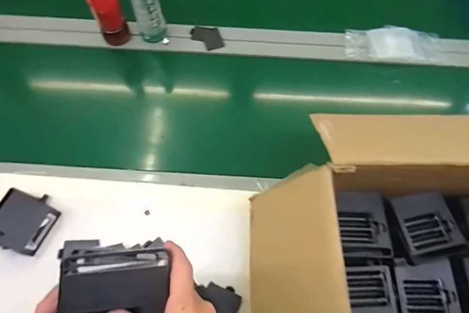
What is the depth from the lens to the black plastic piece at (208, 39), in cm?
81.6
